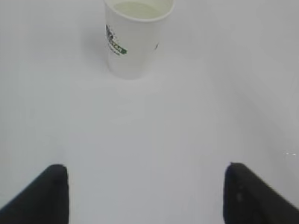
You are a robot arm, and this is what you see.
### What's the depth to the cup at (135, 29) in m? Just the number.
0.408

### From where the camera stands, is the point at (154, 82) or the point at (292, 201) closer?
point at (292, 201)

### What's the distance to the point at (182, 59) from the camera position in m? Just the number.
0.537

